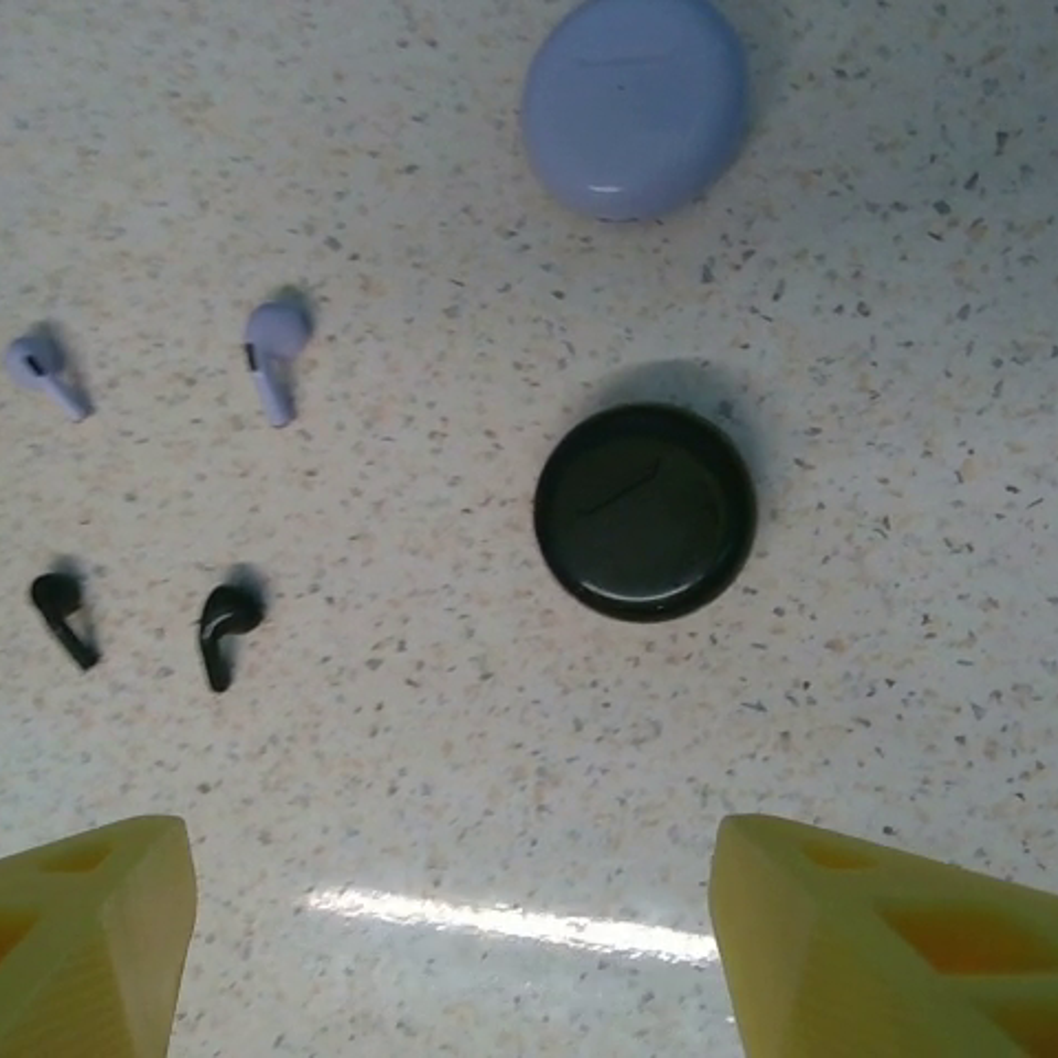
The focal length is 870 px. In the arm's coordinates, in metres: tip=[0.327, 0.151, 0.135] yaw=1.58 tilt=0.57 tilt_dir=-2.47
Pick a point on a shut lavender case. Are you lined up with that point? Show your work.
Shut lavender case: at (635, 100)
Going straight down, the gripper lands at: (637, 672)
Error right in the image ≈ 0.004 m
Error up in the image ≈ 0.125 m
Image right, in the arm's axes = (cos(yaw), sin(yaw)) = (cos(1.58), sin(1.58)) = (-0.009, 1.000)
Image up, in the arm's axes = (-sin(yaw), cos(yaw)) = (-1.000, -0.009)
Move = error right × image right + error up × image up = 0.004 × (-0.009, 1.000) + 0.125 × (-1.000, -0.009) = (-0.125, 0.003) m
Target = tip + move = (0.327, 0.151) + (-0.125, 0.003) = (0.202, 0.154) m
Length of the move = √((-0.125)² + 0.003²) = 0.125 m
Lined up (within 0.02 m)? 0.125 ≥ 0.02, so no
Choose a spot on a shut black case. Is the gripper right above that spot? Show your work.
Shut black case: at (642, 510)
Going straight down, the gripper lands at: (637, 672)
Error right in the image ≈ 0.004 m
Error up in the image ≈ 0.038 m
Image right, in the arm's axes = (cos(yaw), sin(yaw)) = (cos(1.58), sin(1.58)) = (-0.009, 1.000)
Image up, in the arm's axes = (-sin(yaw), cos(yaw)) = (-1.000, -0.009)
Move = error right × image right + error up × image up = 0.004 × (-0.009, 1.000) + 0.038 × (-1.000, -0.009) = (-0.038, 0.004) m
Target = tip + move = (0.327, 0.151) + (-0.038, 0.004) = (0.289, 0.155) m
Length of the move = √((-0.038)² + 0.004²) = 0.038 m
Lined up (within 0.02 m)? 0.038 ≥ 0.02, so no
